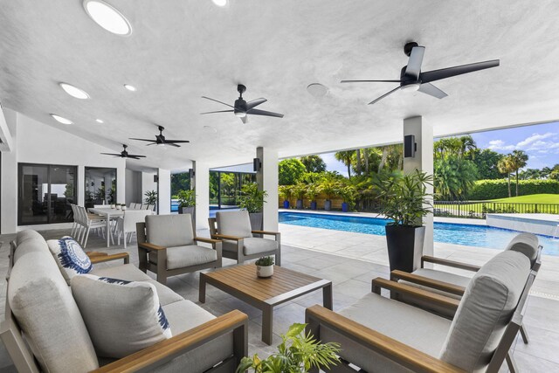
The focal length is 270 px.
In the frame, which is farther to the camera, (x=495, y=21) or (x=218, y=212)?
(x=218, y=212)

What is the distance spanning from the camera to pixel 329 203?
15.3 m

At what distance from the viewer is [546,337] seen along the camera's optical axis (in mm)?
2207

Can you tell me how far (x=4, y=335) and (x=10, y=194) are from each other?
34.0 ft

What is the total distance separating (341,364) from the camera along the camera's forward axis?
1398 millimetres

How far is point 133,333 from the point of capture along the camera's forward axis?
113 centimetres

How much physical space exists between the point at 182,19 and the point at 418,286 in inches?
135

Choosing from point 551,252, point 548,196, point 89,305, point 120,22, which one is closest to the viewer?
point 89,305

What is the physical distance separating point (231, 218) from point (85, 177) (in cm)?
834

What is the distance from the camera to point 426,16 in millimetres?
2383

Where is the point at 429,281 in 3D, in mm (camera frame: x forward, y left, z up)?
(2002, -1111, -706)

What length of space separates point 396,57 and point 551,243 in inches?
280

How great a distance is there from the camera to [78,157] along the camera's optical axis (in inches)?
377

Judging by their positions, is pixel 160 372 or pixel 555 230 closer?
pixel 160 372

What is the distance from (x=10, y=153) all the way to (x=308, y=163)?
1657 cm

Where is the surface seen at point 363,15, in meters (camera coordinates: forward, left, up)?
(2.45, -0.76, 1.55)

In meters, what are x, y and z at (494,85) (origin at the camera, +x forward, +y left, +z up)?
(3.33, -2.66, 1.25)

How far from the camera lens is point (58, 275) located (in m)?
1.19

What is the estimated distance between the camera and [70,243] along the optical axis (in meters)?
2.05

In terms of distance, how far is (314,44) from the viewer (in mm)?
2938

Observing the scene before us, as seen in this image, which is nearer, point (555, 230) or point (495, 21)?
point (495, 21)

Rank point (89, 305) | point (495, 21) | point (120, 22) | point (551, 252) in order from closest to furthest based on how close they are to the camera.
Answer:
point (89, 305) → point (495, 21) → point (120, 22) → point (551, 252)

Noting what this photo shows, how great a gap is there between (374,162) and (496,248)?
1193 cm
